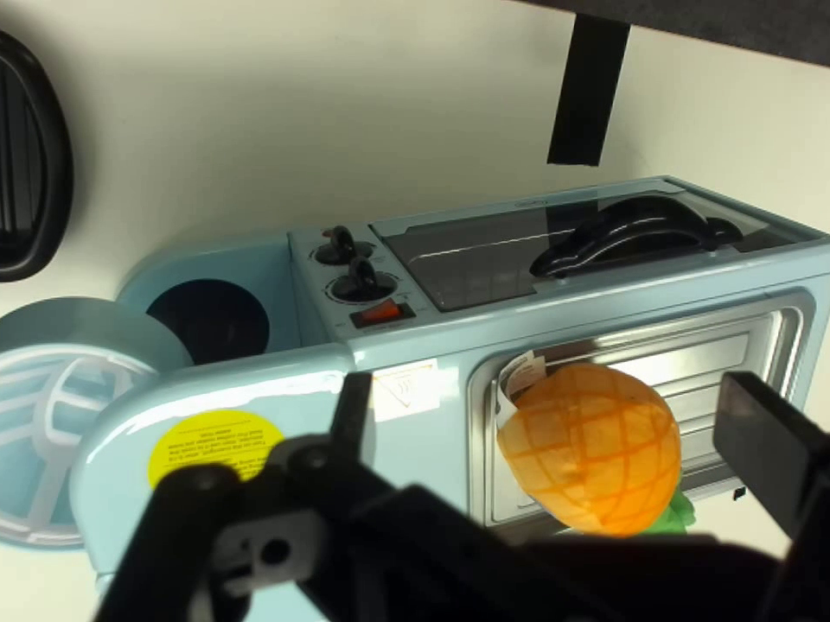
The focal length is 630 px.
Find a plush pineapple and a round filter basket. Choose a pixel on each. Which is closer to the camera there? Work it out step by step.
Plush pineapple: at (596, 450), depth: about 30.3 cm
Round filter basket: at (47, 450), depth: about 34.3 cm
Depths: 30.3 < 34.3
Closer to the camera: plush pineapple
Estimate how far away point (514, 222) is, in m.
0.458
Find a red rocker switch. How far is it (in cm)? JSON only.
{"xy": [381, 312], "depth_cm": 32.9}
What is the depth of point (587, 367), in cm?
33.8
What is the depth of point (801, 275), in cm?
36.8
